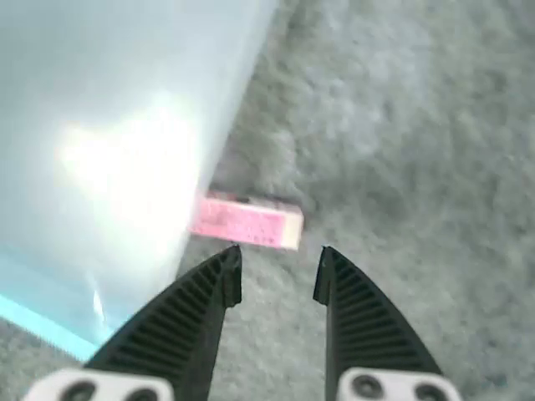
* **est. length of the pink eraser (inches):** 1.8
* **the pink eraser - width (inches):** 0.8
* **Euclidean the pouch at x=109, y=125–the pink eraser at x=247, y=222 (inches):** 2.8
